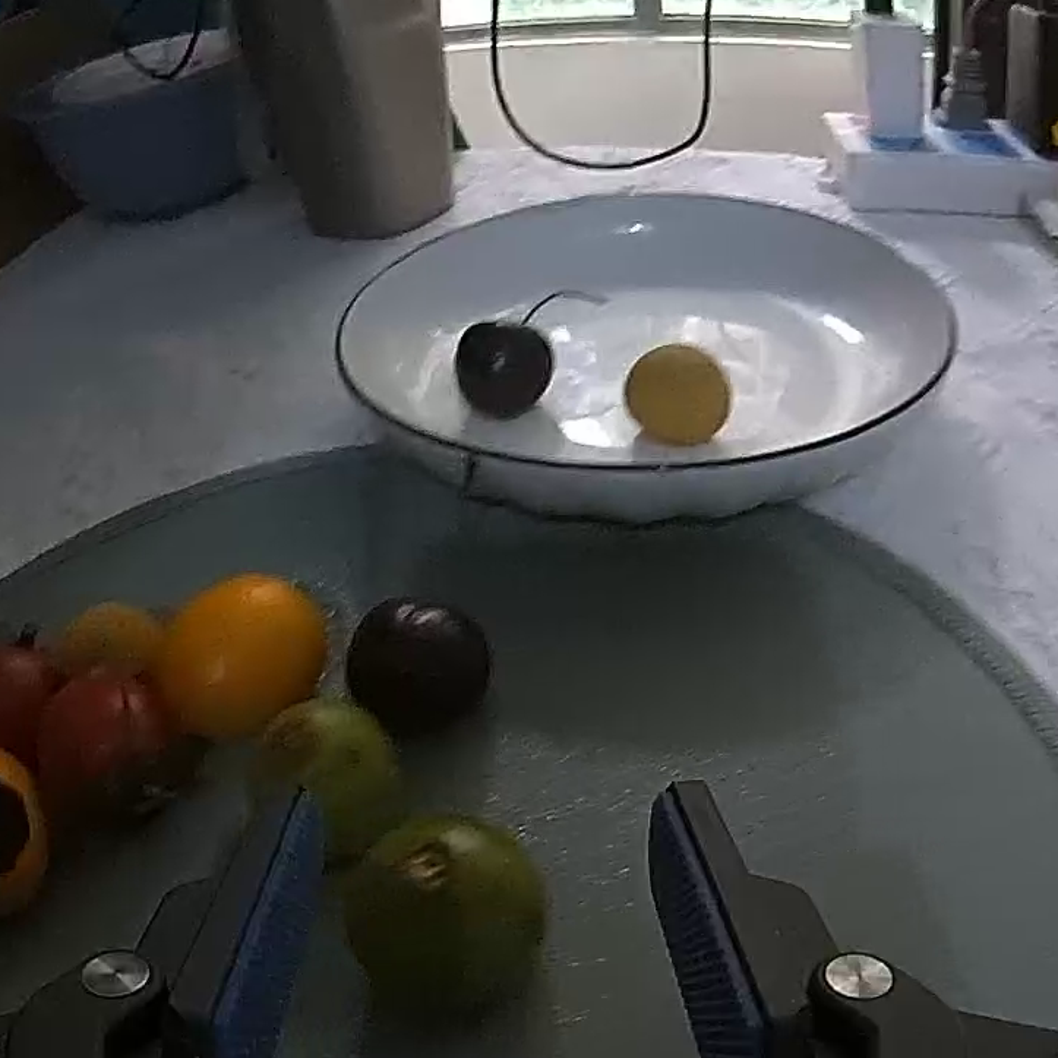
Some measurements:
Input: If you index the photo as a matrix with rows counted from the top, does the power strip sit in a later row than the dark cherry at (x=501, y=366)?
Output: no
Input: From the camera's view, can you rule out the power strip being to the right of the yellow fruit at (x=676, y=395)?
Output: no
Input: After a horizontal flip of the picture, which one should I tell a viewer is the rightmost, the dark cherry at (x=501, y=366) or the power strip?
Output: the dark cherry
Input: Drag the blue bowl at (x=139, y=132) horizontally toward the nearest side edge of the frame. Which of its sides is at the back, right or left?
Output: right
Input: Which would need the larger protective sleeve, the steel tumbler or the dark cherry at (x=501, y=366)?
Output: the steel tumbler
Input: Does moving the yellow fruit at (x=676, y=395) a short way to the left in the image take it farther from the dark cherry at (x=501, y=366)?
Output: no
